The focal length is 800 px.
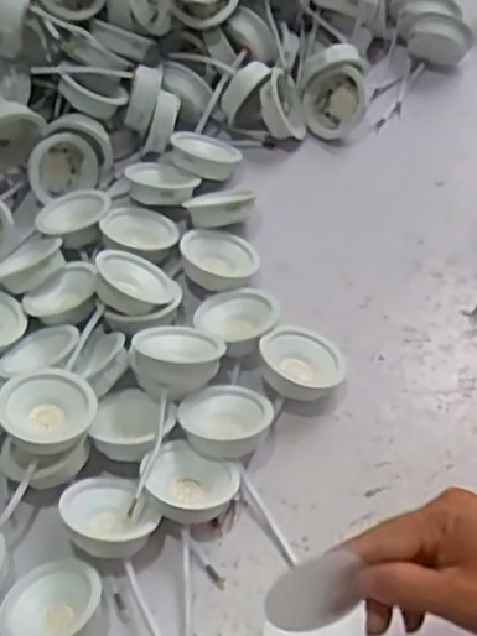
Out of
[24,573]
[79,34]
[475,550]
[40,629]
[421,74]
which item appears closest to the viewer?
[475,550]

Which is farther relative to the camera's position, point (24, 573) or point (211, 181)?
point (211, 181)

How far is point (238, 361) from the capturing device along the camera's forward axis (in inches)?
26.19

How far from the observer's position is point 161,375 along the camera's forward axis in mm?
601

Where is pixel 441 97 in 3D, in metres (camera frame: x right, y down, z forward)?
(0.210, -0.229, 0.846)

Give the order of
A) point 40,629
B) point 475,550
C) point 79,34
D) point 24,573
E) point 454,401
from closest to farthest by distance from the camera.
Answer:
point 475,550 → point 40,629 → point 24,573 → point 454,401 → point 79,34

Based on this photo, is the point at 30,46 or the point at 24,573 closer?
the point at 24,573

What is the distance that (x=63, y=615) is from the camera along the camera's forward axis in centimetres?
54.0

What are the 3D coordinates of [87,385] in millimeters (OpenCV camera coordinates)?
(-114, 51, 600)

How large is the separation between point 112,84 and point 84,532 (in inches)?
17.58

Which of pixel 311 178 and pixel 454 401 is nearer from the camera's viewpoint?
pixel 454 401

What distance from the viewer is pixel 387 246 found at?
0.738m

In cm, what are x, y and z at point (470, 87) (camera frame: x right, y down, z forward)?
(24.1, -24.1, 85.2)

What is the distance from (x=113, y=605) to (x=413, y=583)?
0.828ft

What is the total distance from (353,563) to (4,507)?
0.315 m

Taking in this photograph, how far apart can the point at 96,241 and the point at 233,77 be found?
0.223m

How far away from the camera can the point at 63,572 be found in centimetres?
55.9

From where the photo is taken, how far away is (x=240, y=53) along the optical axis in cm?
80.3

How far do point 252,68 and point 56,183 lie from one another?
0.224 m

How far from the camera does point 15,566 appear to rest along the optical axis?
58.3 centimetres

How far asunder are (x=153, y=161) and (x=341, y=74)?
206 millimetres

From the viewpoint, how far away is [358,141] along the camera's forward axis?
2.662 ft

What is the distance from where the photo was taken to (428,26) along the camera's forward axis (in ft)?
2.760
